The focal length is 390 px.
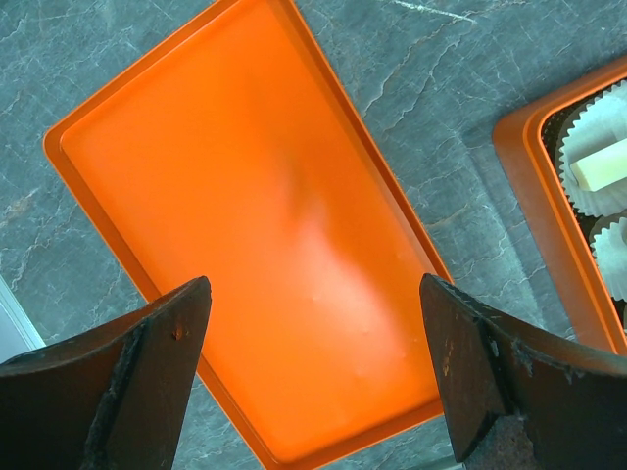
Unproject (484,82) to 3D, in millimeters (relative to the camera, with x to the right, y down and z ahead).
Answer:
(106, -99, 244)

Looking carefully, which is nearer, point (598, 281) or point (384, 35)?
point (598, 281)

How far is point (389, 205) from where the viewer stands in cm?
26.6

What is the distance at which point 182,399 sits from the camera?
119mm

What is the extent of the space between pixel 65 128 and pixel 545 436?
32.8 cm

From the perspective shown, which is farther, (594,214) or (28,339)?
(28,339)

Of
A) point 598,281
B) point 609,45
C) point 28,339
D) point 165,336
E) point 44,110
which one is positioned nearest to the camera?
point 165,336

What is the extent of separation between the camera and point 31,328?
317 millimetres

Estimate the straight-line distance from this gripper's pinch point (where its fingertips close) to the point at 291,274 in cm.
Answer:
13.6

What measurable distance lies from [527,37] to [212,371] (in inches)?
12.81

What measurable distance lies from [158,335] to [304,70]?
0.207 metres

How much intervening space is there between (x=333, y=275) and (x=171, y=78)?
178 millimetres

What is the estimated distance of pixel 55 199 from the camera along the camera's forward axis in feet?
0.952

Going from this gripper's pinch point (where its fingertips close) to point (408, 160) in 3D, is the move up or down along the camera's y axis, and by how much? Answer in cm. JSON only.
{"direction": "up", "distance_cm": 7.0}

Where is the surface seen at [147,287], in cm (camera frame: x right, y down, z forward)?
(-13.2, 3.9, 29.4)

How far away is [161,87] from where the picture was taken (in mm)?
264

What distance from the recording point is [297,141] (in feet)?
0.864

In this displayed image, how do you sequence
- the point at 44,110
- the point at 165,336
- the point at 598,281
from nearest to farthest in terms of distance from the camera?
the point at 165,336
the point at 598,281
the point at 44,110

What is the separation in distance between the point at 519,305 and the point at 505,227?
0.058 m

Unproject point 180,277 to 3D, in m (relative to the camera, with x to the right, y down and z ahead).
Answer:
(-0.106, 0.031, 0.293)

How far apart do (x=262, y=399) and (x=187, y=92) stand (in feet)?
0.789

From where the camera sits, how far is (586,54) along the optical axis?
23.5 cm

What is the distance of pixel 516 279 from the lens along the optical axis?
269 millimetres

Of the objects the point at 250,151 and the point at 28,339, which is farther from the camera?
the point at 28,339

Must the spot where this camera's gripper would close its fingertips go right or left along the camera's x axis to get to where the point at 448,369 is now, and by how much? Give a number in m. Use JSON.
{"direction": "right", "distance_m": 0.042}

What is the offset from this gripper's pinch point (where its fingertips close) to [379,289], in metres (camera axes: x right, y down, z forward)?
(0.045, 0.020, 0.131)

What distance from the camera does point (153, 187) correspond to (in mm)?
280
